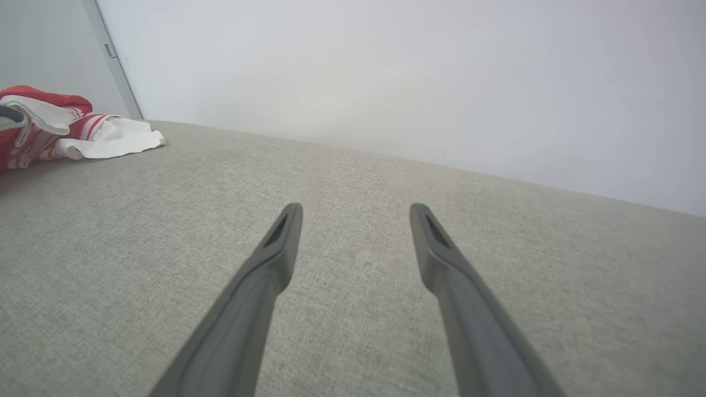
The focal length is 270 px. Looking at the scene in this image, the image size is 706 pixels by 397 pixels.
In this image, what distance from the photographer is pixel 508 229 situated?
0.216m

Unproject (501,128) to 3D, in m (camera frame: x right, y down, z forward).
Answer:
(0.256, -0.113, 0.453)

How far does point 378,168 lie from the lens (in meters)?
0.311

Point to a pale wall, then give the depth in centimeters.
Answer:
(386,71), 48.2 centimeters

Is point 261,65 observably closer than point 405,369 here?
No

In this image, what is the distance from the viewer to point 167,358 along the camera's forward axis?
0.428 feet

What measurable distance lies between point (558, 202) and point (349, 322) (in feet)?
0.787

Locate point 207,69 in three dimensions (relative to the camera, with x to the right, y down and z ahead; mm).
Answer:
(-351, -306, 647)

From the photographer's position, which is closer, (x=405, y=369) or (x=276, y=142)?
(x=405, y=369)

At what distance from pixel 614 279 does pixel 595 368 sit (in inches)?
3.08

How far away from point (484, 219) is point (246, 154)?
0.283 m

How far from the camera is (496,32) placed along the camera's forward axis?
39.2 cm

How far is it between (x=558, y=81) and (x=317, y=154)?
0.373 meters

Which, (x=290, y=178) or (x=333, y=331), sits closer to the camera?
(x=333, y=331)

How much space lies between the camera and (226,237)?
0.665 feet

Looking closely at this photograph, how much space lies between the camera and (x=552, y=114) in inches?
16.24

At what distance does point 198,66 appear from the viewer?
65.5 cm

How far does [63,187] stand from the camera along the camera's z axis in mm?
268
